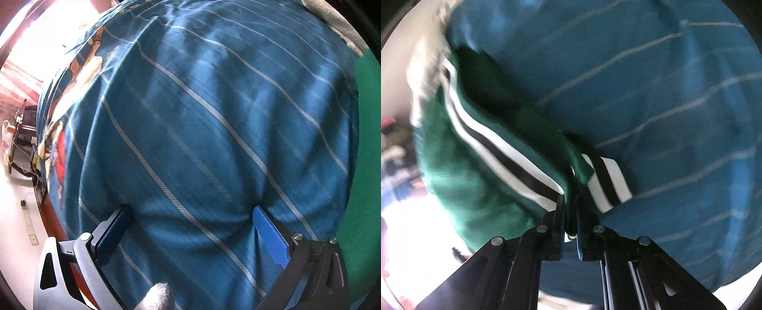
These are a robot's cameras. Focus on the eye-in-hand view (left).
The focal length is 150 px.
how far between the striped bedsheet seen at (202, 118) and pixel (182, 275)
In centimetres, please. 12.2cm
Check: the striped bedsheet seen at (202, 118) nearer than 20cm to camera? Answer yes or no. yes
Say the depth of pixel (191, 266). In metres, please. 0.091m
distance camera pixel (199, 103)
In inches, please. 4.2in
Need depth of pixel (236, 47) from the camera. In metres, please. 0.111m
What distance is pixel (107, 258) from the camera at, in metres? 0.062m
